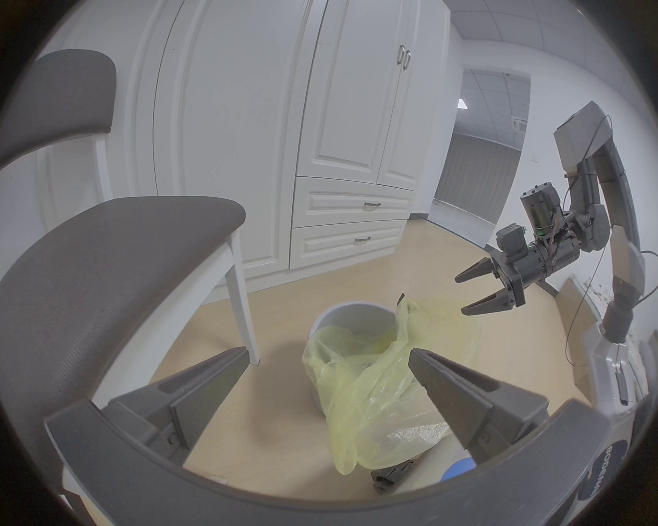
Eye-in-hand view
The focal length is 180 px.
[request] Let me know the depth of pixel (468, 289).
[reply] 0.964 m
[request] So how far away from us is pixel (278, 197) in this picture?
[reply] 0.534 m
[request] How far away from the viewer does pixel (412, 201) sit?
[reply] 0.992 m
[request] How far back from the lens is pixel (308, 309)?
[reply] 0.665 m
